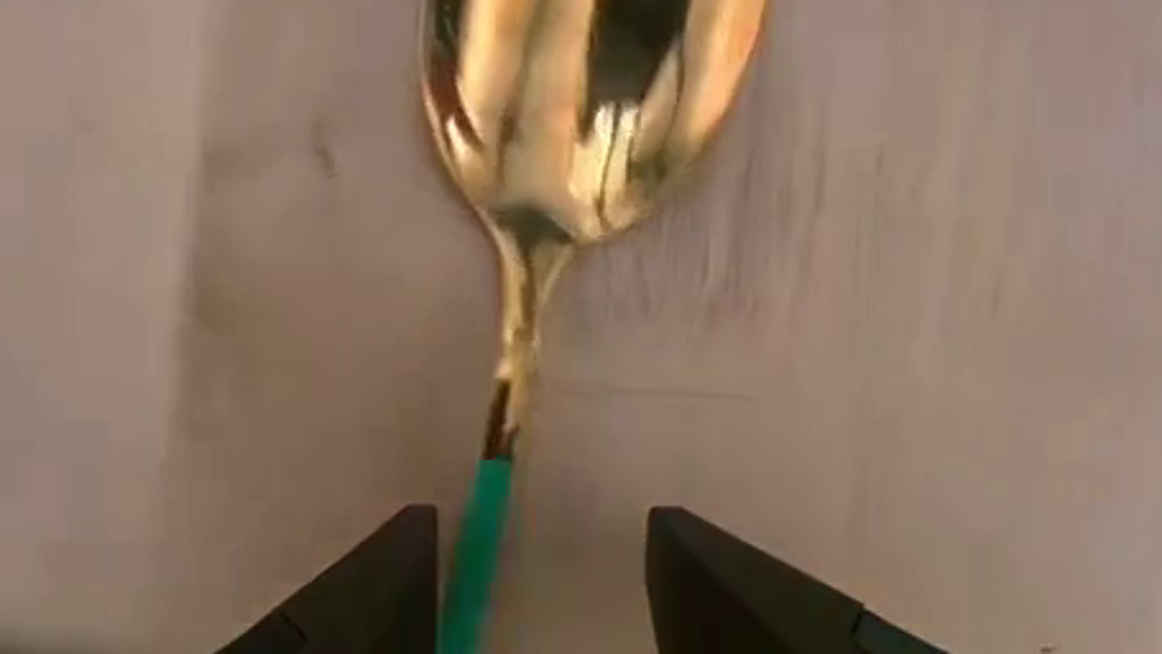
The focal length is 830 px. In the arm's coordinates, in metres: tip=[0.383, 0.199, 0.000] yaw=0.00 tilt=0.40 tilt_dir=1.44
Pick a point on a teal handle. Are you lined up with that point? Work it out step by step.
Teal handle: pixel (466, 606)
Where the gripper would land: (558, 541)
Gap right in the picture ≈ -0.012 m
Gap up in the picture ≈ -0.009 m
Picture right, in the arm's axes = (cos(yaw), sin(yaw)) = (cos(0.00), sin(0.00)) = (1.000, 0.000)
Picture up, in the arm's axes = (-sin(yaw), cos(yaw)) = (0.000, 1.000)
Move = gap right × picture right + gap up × picture up = -0.012 × (1.000, 0.000) + (-0.009) × (0.000, 1.000) = (-0.012, -0.009) m
Target = tip + move = (0.383, 0.199) + (-0.012, -0.009) = (0.371, 0.190) m
Length of the move = √((-0.012)² + (-0.009)²) = 0.015 m
Lined up (within 0.02 m)? 0.015 < 0.02, so yes
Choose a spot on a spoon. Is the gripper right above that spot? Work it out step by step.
Spoon: pixel (591, 21)
Where the gripper would land: (558, 541)
Gap right in the picture ≈ 0.003 m
Gap up in the picture ≈ 0.065 m
Picture right, in the arm's axes = (cos(yaw), sin(yaw)) = (cos(0.00), sin(0.00)) = (1.000, 0.000)
Picture up, in the arm's axes = (-sin(yaw), cos(yaw)) = (0.000, 1.000)
Move = gap right × picture right + gap up × picture up = 0.003 × (1.000, 0.000) + 0.065 × (0.000, 1.000) = (0.003, 0.065) m
Target = tip + move = (0.383, 0.199) + (0.003, 0.065) = (0.386, 0.264) m
Length of the move = √(0.003² + 0.065²) = 0.065 m
Lined up (within 0.02 m)? 0.065 ≥ 0.02, so no
